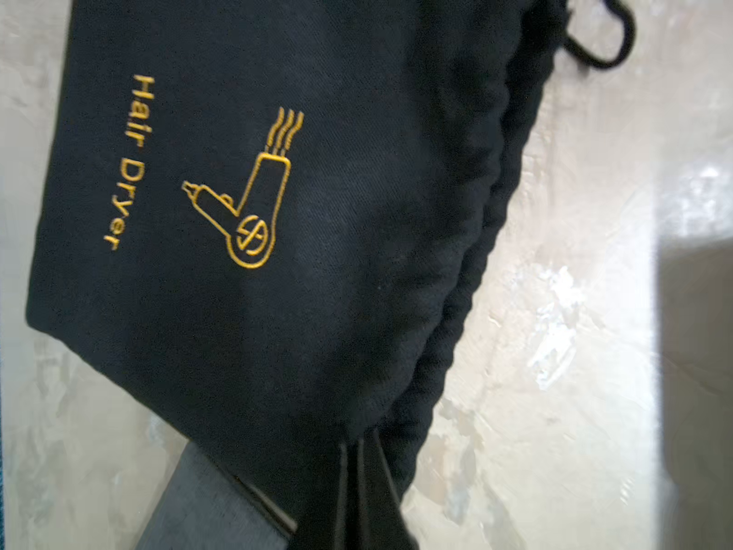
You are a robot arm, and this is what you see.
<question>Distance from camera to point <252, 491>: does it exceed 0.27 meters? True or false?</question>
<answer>False</answer>
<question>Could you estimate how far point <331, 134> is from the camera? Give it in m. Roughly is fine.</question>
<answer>0.12</answer>
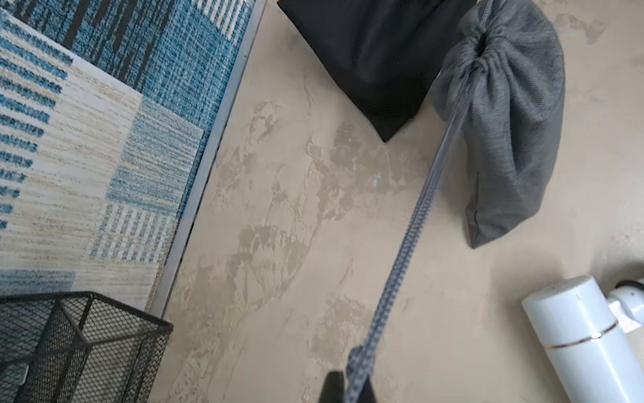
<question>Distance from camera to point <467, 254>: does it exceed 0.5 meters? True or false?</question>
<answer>False</answer>
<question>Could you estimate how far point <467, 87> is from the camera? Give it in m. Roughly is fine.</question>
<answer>0.23</answer>
